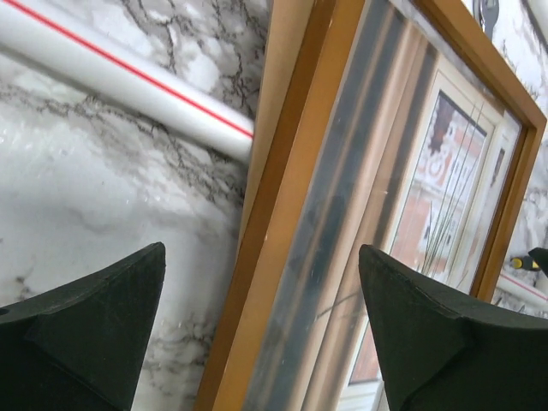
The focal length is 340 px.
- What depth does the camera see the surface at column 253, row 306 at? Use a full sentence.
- From where the picture was taken, the surface at column 253, row 306 is about 0.187 m away.
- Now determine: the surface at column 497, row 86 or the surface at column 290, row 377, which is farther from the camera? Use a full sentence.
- Between the surface at column 497, row 86 and the surface at column 290, row 377, the greater distance from the camera belongs to the surface at column 497, row 86.
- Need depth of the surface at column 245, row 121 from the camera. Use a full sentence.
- From the viewpoint of this photo, the surface at column 245, row 121 is 0.193 m away.
